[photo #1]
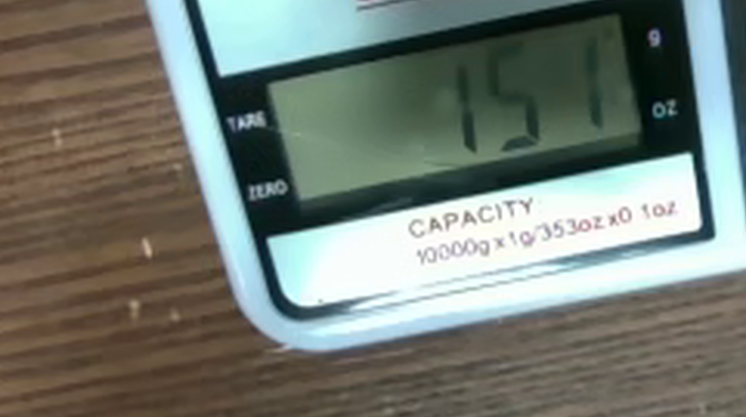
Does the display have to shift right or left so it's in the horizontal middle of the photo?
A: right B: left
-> B
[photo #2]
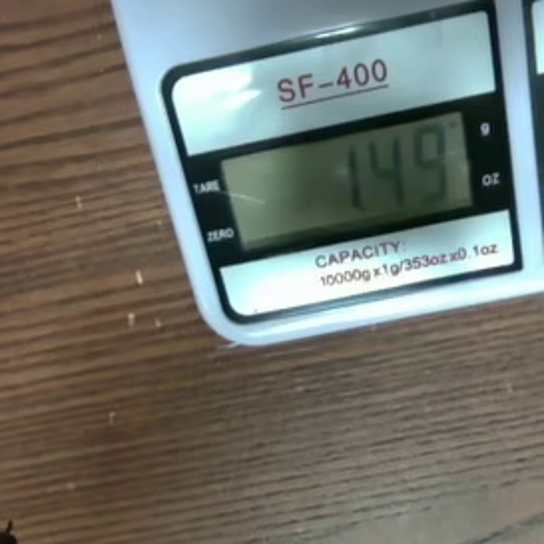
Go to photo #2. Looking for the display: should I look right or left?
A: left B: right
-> B
